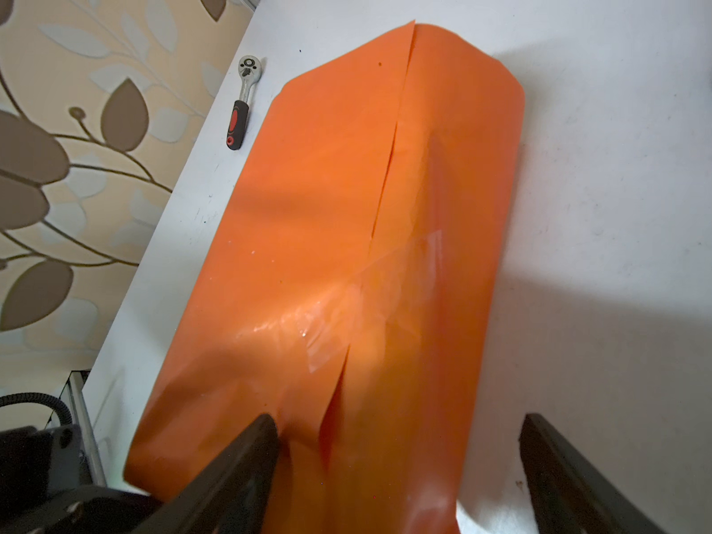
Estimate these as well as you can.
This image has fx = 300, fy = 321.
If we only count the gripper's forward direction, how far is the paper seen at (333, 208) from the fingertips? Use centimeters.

5.3 cm

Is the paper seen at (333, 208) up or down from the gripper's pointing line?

up

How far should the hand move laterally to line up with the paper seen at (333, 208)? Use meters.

0.025 m to the left

